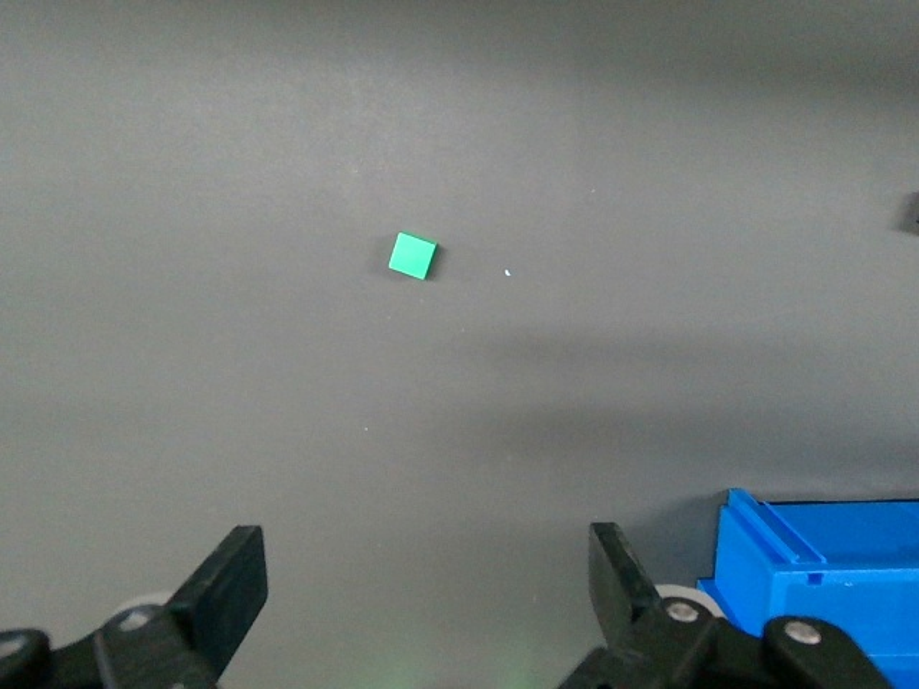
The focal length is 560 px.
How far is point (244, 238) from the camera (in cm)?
55.7
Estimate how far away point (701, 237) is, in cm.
55.1
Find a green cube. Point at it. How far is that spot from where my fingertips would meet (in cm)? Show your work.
Where the fingertips would meet: pixel (429, 561), depth ≈ 16.4 cm
Green cube: pixel (412, 257), depth ≈ 53.4 cm
Ahead = object depth - fingertip depth = 53.4 - 16.4 = 37.0 cm
Right of the fingertips ≈ -3.9 cm
Down from the fingertips ≈ -15.1 cm
Straight-line distance = √(ahead² + right² + down²) = √(37.0² + (-3.9)² + (-15.1)²) = 40.2 cm
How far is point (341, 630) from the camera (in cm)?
67.4
